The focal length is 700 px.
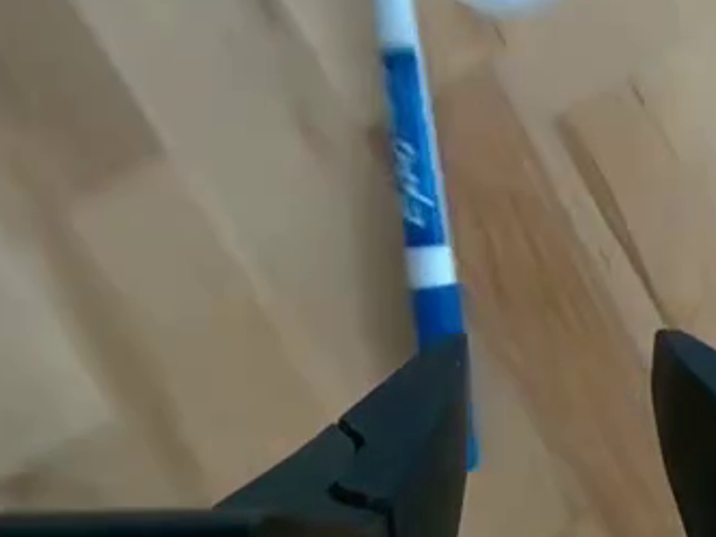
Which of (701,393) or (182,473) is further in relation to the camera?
(182,473)

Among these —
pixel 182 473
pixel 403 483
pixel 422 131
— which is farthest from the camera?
pixel 182 473

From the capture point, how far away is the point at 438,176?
0.560 ft

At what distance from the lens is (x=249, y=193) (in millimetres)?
183

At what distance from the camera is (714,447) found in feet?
0.244

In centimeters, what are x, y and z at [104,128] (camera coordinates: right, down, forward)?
(-6.0, -3.5, 18.5)

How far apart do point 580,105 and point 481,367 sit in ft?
0.239

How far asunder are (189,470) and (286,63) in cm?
10.5

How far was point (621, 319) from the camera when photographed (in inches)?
6.90

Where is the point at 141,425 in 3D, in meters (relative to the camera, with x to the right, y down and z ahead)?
(-0.052, 0.039, 0.190)

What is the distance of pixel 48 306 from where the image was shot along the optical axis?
19.0cm

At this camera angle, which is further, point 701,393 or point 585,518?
point 585,518

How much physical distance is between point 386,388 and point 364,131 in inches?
4.17

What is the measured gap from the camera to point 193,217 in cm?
18.5

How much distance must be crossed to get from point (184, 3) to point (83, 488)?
12.3cm

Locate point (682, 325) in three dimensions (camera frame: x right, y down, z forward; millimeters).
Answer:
(86, 16, 174)

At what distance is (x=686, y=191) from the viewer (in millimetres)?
171

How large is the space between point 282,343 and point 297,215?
0.033 m

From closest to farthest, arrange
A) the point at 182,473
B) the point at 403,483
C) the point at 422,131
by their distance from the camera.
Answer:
the point at 403,483
the point at 422,131
the point at 182,473

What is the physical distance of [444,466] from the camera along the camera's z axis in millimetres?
82

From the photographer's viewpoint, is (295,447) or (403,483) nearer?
(403,483)

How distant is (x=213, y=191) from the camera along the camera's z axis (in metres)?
0.184

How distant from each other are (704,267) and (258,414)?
0.122 m
